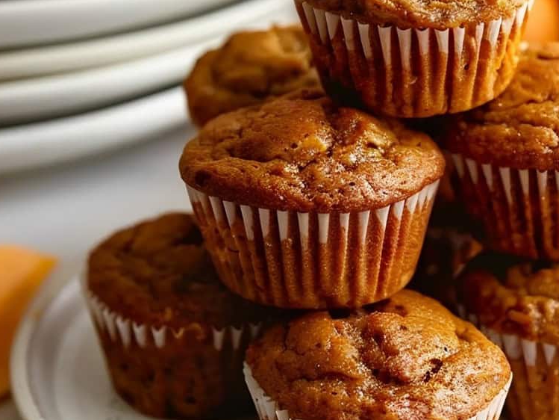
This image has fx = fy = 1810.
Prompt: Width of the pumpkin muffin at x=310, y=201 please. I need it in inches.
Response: 2.5

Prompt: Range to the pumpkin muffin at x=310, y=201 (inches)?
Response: 17.6

